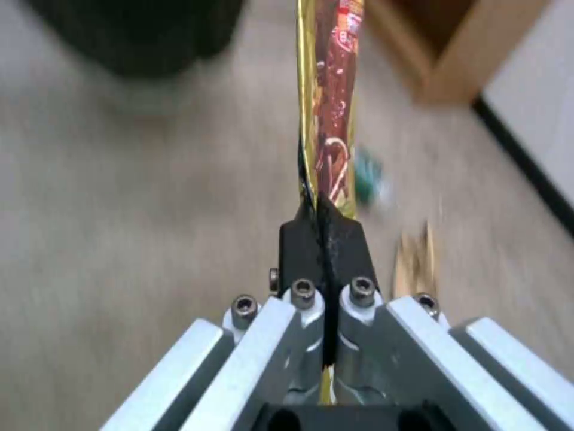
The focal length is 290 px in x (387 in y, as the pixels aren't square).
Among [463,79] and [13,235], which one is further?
[463,79]

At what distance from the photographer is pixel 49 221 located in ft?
1.11

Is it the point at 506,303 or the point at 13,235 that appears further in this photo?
the point at 506,303

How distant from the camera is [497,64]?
0.91m

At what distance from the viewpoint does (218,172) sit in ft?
1.53

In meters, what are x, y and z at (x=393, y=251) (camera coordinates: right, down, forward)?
(0.196, 0.047, 0.530)

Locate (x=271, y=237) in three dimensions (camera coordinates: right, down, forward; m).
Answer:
(-0.023, 0.023, 0.445)

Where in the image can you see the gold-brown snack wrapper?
(329,114)

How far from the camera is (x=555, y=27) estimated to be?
819mm

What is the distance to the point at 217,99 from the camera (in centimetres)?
55.0

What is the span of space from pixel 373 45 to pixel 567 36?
51.4 cm

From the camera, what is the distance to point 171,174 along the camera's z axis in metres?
0.43

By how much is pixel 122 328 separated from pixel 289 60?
0.59 metres

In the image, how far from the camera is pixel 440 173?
28.83 inches

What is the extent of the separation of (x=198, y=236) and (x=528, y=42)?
41.77 inches

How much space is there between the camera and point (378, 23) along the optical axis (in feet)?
3.10

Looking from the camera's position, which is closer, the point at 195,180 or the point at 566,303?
the point at 195,180

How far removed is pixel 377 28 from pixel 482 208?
53.9 cm
